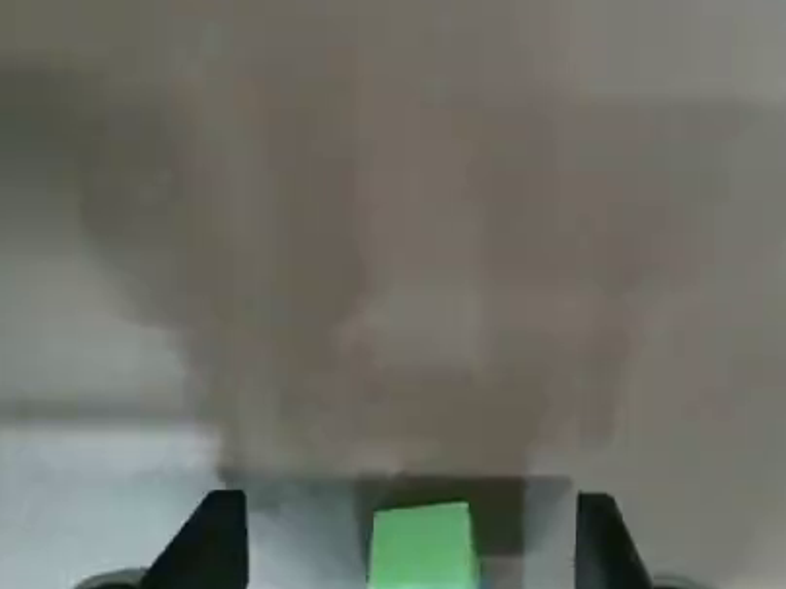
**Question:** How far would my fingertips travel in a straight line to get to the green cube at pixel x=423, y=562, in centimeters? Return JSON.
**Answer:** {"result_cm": 2.6}

